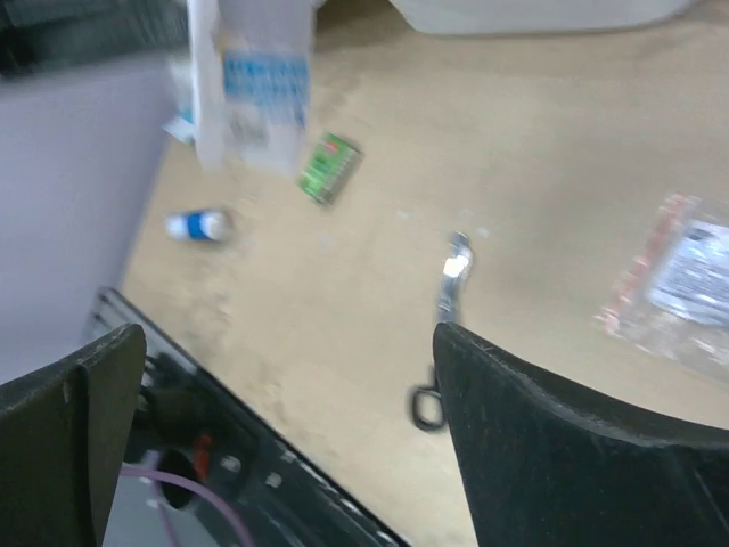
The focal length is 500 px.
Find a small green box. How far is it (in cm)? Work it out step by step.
Location: (336, 156)
Edge pixels: (310, 196), (345, 140)
Size in pixels = √((345 − 310)² + (196 − 140)²) = 66 px
Real size ≈ 5.9 cm
Depth = focal length × real size ÷ size in pixels = 500 × 5.9 ÷ 66 = 44.7 cm
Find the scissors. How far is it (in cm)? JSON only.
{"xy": [457, 264], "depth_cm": 36.9}
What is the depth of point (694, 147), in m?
0.282
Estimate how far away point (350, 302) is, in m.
0.432
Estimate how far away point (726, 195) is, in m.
0.269
